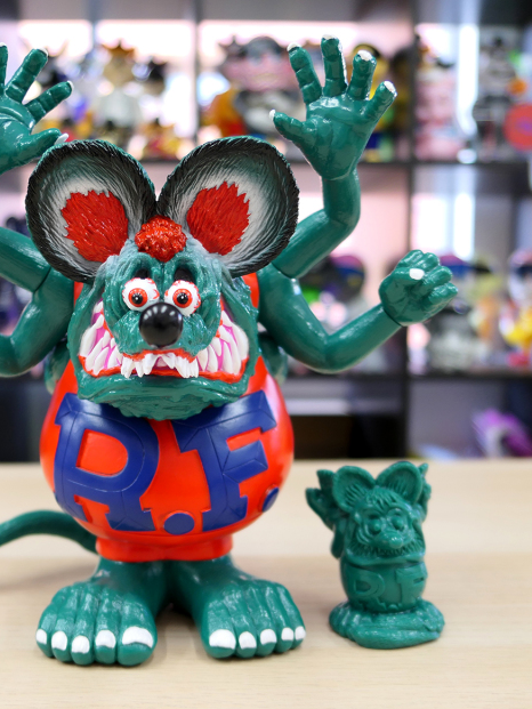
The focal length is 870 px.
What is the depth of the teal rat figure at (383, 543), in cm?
41.8
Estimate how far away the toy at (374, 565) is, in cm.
41.8
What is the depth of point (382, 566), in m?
0.397
